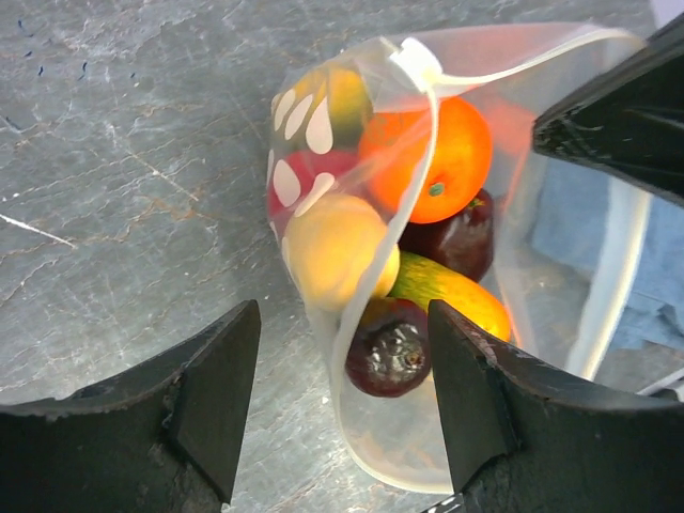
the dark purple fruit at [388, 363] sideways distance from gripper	0.8 inches to the right
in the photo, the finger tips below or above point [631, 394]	above
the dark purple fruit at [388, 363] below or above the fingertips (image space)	below
